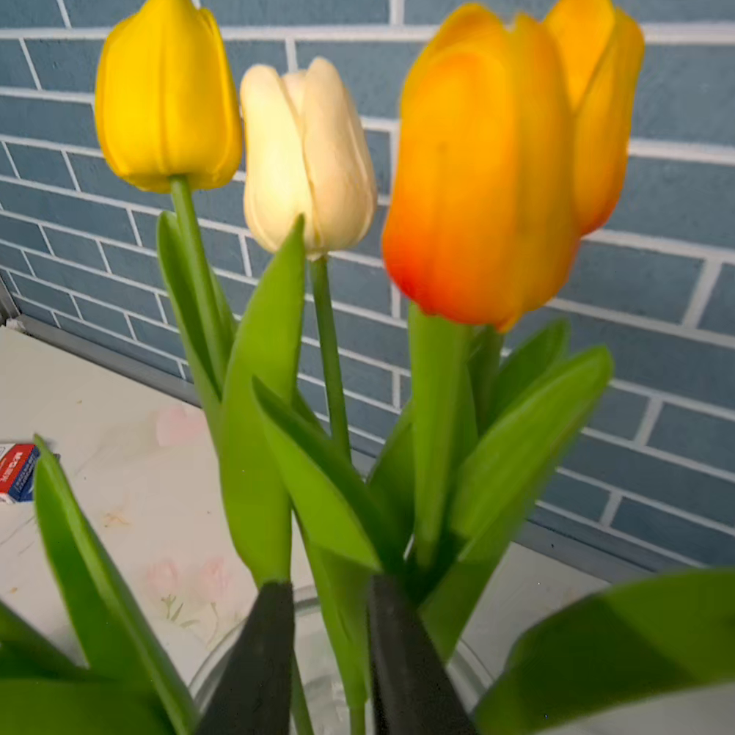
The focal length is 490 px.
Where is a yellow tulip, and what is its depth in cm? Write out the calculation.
Position in the image: (166, 99)
Endpoints: (94, 103), (232, 80)
Size in the image = √((232 − 94)² + (103 − 80)²) = 140 px
Actual size ≈ 3.1 cm
Depth = focal length × actual size / size in the image = 490 × 3.1 / 140 = 10.8 cm
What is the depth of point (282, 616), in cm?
8.3
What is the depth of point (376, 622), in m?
0.082
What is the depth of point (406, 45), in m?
0.242
